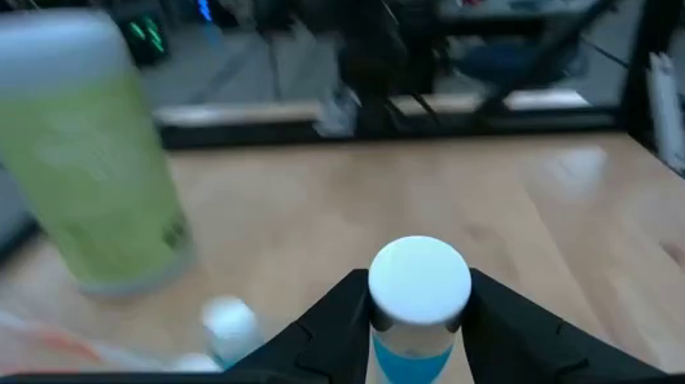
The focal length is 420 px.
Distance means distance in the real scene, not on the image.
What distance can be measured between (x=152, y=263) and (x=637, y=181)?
1.673 feet

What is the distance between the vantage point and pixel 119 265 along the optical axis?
357 mm

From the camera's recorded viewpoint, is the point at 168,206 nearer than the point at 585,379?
No

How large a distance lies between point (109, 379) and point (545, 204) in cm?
46.0

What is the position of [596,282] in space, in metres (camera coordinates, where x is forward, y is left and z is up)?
(0.331, -0.212, -0.076)

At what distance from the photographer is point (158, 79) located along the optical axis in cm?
400.7

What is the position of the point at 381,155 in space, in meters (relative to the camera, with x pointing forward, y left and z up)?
(0.559, -0.053, 0.048)

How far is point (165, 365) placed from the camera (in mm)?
308

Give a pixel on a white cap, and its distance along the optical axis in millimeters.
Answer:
(418, 281), 91 millimeters

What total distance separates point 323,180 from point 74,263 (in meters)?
0.265

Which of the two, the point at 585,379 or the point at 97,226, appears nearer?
the point at 585,379

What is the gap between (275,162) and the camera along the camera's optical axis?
572mm

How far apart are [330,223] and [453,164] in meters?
0.184

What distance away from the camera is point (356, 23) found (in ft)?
1.054

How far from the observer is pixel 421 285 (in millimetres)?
90

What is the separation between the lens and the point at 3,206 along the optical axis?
7.574 feet

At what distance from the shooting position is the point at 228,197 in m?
0.505

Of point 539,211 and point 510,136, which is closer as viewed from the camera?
point 539,211
